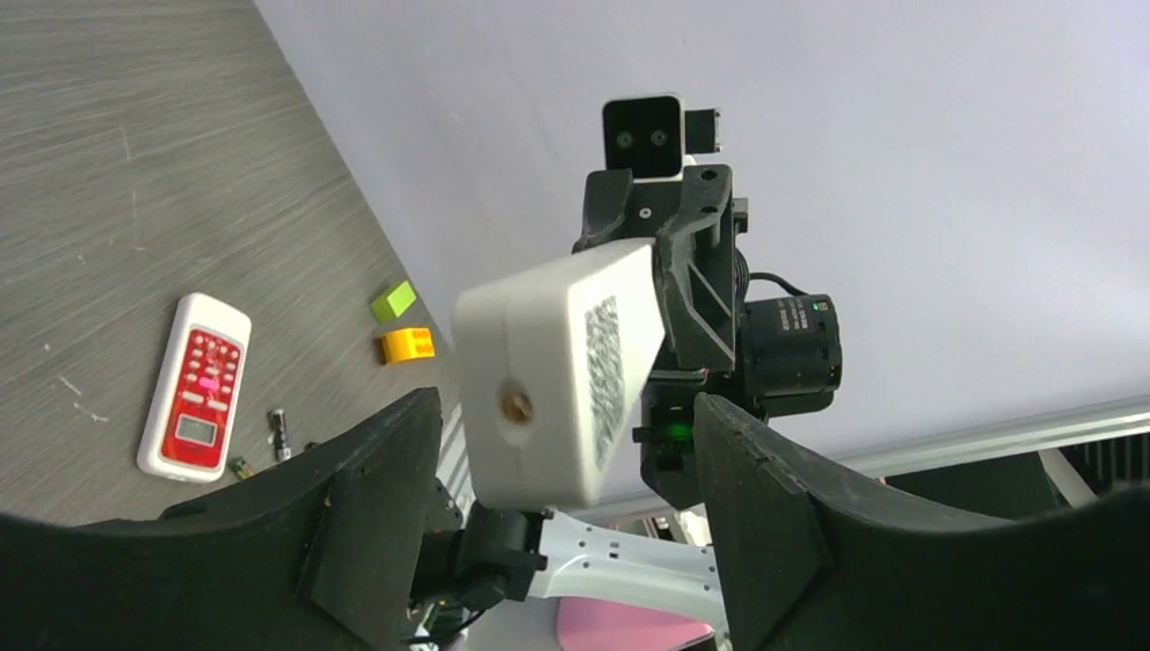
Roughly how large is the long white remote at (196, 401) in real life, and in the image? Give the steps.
Actual span ≈ 13.3 cm
Edges: (176, 479), (223, 303)
Apparent span = √((223 - 176)² + (479 - 303)²) = 182 px
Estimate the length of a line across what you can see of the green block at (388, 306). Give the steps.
Actual span ≈ 5.1 cm
Edges: (375, 314), (414, 292)
Apparent span = √((414 - 375)² + (314 - 292)²) = 45 px
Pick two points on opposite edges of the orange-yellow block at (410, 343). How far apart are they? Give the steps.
Actual span ≈ 5.3 cm
Edges: (383, 347), (433, 341)
Apparent span = √((433 - 383)² + (347 - 341)²) = 50 px
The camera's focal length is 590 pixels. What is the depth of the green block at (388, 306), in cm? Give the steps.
Distance from the camera = focal length × actual span / apparent span = 590 × 5.1 / 45 = 66.9 cm
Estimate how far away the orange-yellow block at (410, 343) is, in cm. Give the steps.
Distance from the camera = focal length × actual span / apparent span = 590 × 5.3 / 50 = 62.5 cm
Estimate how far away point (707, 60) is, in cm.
58.4
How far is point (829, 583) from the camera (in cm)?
6.9
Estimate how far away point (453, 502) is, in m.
0.663
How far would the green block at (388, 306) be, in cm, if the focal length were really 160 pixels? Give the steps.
Distance from the camera = focal length × actual span / apparent span = 160 × 5.1 / 45 = 18.1 cm
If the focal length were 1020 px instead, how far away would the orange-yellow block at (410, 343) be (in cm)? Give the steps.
Distance from the camera = focal length × actual span / apparent span = 1020 × 5.3 / 50 = 108.1 cm
